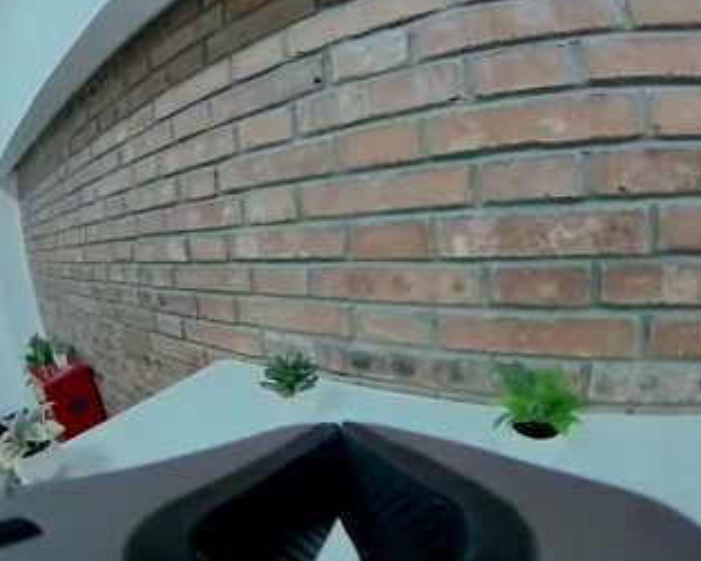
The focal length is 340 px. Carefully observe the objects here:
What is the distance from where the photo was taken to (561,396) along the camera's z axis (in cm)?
27.0

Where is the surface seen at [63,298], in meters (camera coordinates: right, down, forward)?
(-1.132, 0.087, 1.087)

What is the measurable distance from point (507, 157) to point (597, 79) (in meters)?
0.125

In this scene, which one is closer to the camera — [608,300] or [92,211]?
[608,300]

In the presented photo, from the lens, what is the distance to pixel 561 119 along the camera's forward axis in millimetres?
290

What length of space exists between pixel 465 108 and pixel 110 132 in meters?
0.816

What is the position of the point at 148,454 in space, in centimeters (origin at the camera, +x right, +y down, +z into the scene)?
(-24.8, 22.1, 35.8)

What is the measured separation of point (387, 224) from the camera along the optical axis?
407 millimetres

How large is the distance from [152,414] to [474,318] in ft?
1.536

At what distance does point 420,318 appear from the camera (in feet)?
1.368

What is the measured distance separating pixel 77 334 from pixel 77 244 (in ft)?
1.349

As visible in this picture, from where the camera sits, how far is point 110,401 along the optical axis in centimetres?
104.8

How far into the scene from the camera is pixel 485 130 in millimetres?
328

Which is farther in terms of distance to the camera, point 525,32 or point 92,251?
point 92,251

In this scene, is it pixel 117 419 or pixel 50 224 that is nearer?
pixel 117 419

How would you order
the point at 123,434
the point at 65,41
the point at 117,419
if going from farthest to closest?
the point at 65,41 > the point at 117,419 > the point at 123,434

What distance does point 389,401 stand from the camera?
1.449 feet

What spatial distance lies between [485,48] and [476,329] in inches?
12.56

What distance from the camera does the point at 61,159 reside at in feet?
2.854

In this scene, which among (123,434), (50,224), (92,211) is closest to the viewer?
(123,434)

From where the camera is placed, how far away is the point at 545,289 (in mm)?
339

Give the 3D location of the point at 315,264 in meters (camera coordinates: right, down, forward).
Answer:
(-0.049, -0.022, 0.473)

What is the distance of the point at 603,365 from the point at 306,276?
39.5 centimetres
